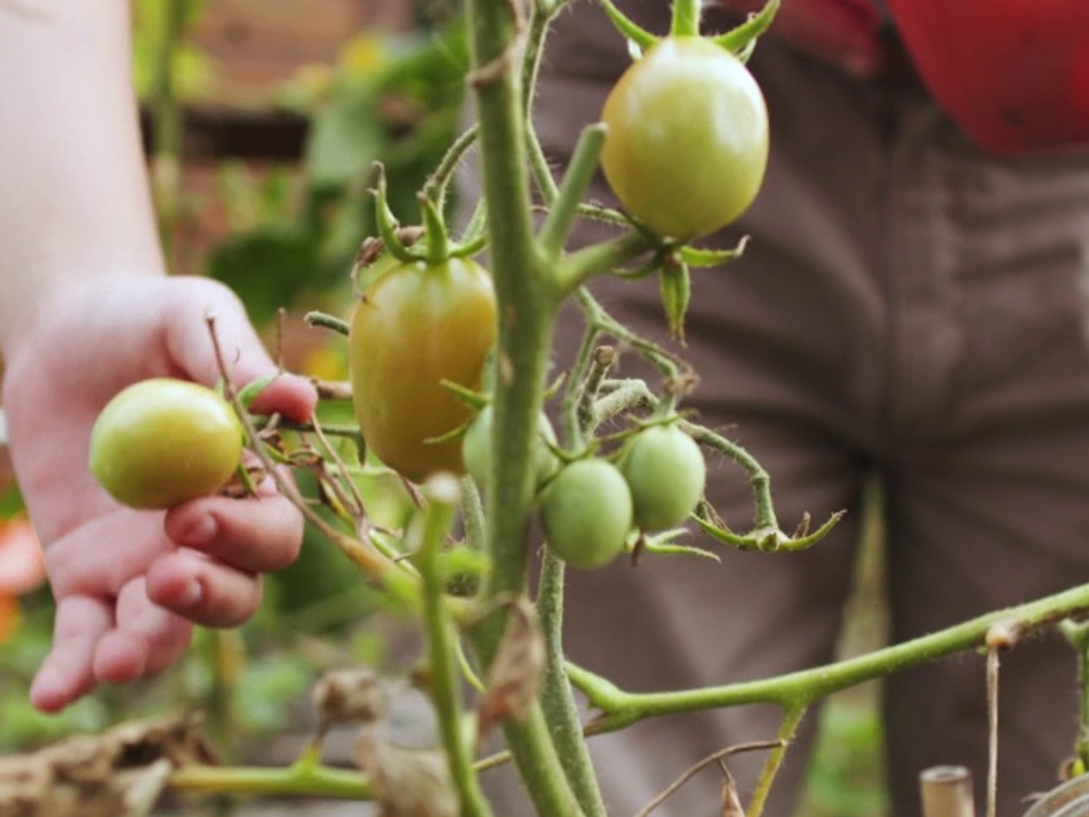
* **larger by longest dimension, the unripe tomato seen at (419, 361) vs the cluster of green tomatoes:** The cluster of green tomatoes.
* **grip width for the unripe tomato seen at (419, 361):** 3 cm.
* **farther of the tomato stalk seen at (970, 634) and the khaki trousers:** The khaki trousers.
* **dist the tomato stalk seen at (970, 634) to the khaki trousers seen at (980, 501):** 70 cm.
